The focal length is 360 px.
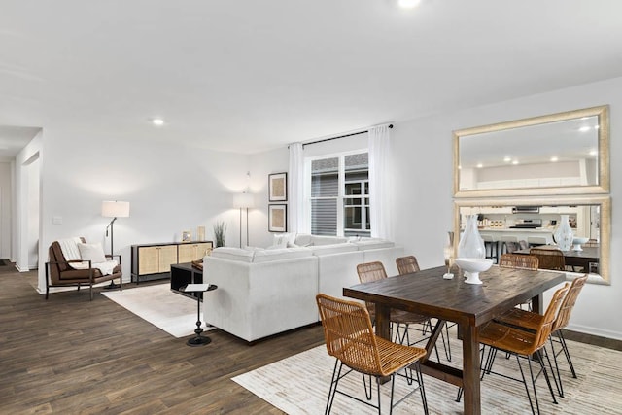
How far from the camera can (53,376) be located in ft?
9.82

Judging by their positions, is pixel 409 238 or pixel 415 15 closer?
pixel 415 15

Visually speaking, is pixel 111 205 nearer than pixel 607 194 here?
No

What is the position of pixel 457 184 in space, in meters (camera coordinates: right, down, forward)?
(2.03, -0.32, 5.04)

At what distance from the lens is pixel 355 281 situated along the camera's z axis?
15.7ft

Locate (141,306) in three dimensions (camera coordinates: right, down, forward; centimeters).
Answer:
(-242, 142, 518)

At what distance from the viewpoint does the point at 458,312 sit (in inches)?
81.7

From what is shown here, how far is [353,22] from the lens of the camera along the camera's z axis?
108 inches

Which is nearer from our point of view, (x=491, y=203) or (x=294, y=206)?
(x=491, y=203)

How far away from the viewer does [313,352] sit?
137 inches

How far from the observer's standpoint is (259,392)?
2707 mm

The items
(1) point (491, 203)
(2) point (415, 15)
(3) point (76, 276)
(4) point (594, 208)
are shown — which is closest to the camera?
(2) point (415, 15)

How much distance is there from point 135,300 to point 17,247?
257 inches

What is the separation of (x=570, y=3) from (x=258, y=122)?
4231mm

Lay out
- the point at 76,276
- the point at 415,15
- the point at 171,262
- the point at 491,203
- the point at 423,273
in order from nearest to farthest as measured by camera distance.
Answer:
the point at 415,15 < the point at 423,273 < the point at 491,203 < the point at 76,276 < the point at 171,262

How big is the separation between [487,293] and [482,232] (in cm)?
255

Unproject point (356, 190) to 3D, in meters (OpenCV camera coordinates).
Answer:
(0.82, -0.30, 6.61)

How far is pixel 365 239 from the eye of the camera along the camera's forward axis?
563 centimetres

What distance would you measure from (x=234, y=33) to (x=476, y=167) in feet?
11.7

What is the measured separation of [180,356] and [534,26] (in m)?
4.10

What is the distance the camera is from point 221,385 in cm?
282

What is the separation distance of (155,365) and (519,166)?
15.1 feet

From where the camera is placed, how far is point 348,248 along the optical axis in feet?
15.9
